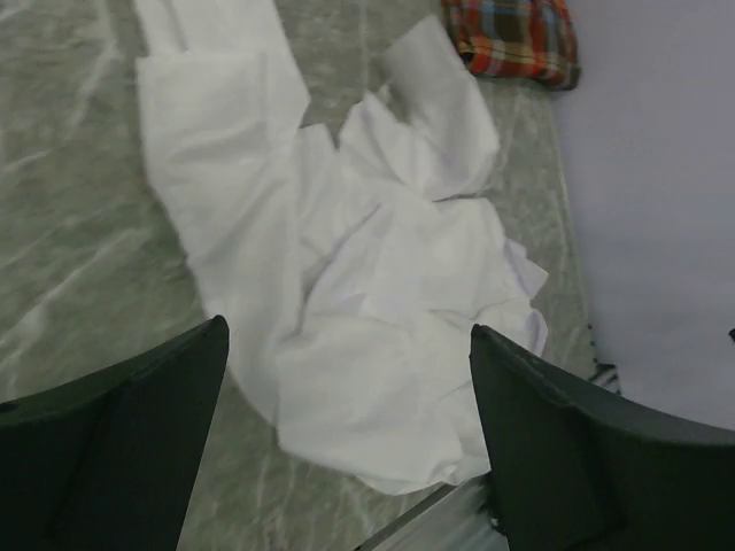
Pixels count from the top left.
Taking depth into account, pixel (23, 61) and pixel (663, 372) are 877 millimeters apart.
Of pixel (85, 428) and pixel (349, 526), the one farther from the camera is pixel (349, 526).
The range from the camera to pixel (412, 284) is 448 millimeters.
From where the picture was taken, pixel (23, 61) is about 283 millimeters away.
Of pixel (663, 372) and pixel (102, 224), the camera is closer to pixel (102, 224).
Seen from the camera, pixel (513, 32) lies at a depth of 590 millimeters.
The distance of pixel (412, 284) from pixel (85, 428) is about 385 millimeters.
